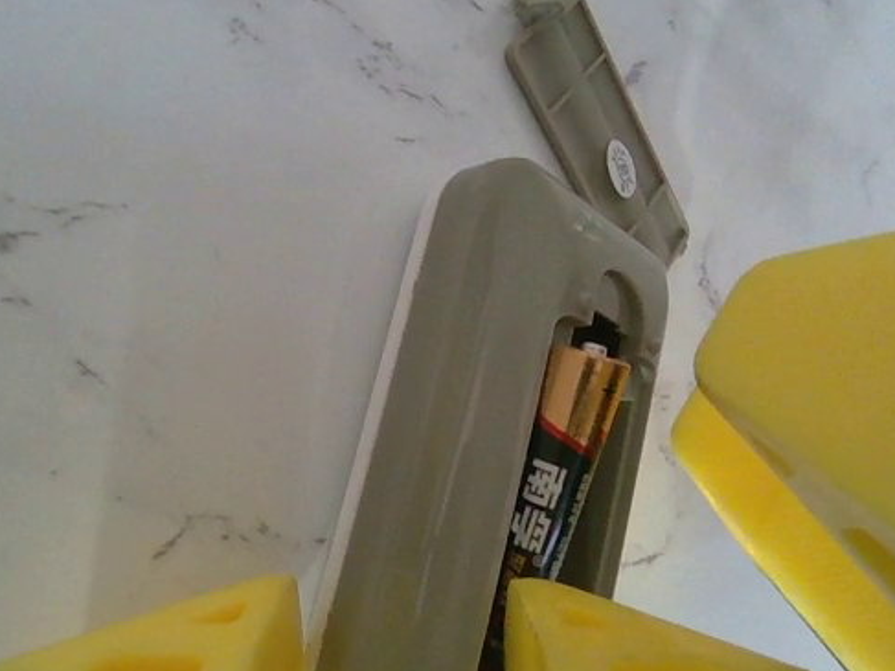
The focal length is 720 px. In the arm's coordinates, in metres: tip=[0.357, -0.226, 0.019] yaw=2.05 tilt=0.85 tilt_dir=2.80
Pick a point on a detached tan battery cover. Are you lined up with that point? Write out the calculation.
Detached tan battery cover: at (566, 72)
Spot straight below the gripper: (405, 614)
Offset right in the picture ~ 0.042 m
Offset up in the picture ~ 0.087 m
Picture right, in the arm's axes = (cos(yaw), sin(yaw)) = (cos(2.05), sin(2.05)) = (-0.461, 0.887)
Picture up, in the arm's axes = (-sin(yaw), cos(yaw)) = (-0.887, -0.461)
Move = offset right * picture right + offset up * picture up = 0.042 * (-0.461, 0.887) + 0.087 * (-0.887, -0.461) = (-0.097, -0.003) m
Target = tip + move = (0.357, -0.226) + (-0.097, -0.003) = (0.260, -0.229) m
Length of the move = sqrt((-0.097)**2 + (-0.003)**2) = 0.097 m
Lined up (within 0.02 m)? 0.097 >= 0.02, so no
